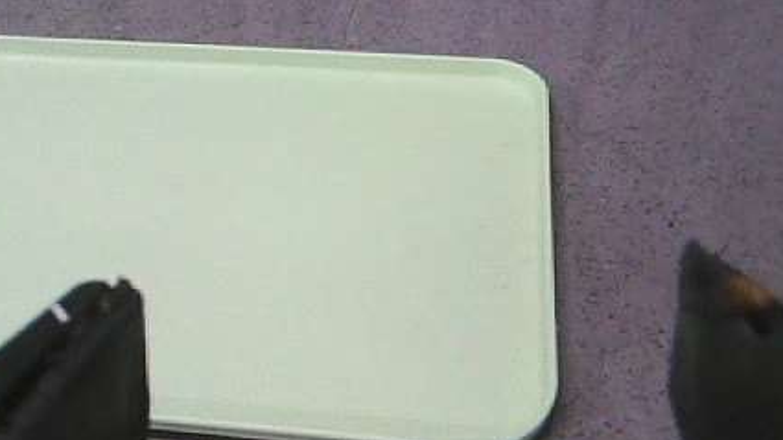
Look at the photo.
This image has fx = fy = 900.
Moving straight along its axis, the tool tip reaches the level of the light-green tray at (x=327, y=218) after 289mm.
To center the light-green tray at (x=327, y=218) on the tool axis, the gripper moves 33mm left and 140mm down.
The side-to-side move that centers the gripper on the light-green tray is 33mm left.
